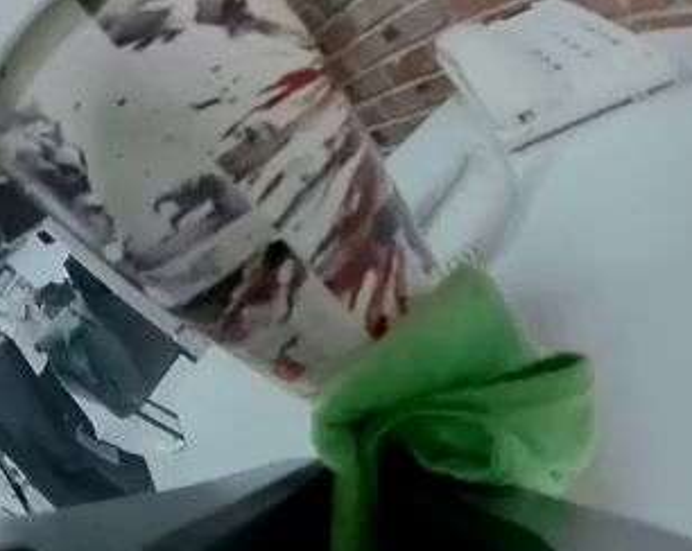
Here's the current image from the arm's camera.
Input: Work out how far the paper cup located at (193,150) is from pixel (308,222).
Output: ~25 mm
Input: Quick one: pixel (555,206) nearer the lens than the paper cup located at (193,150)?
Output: no
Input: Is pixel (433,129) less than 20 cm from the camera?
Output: no
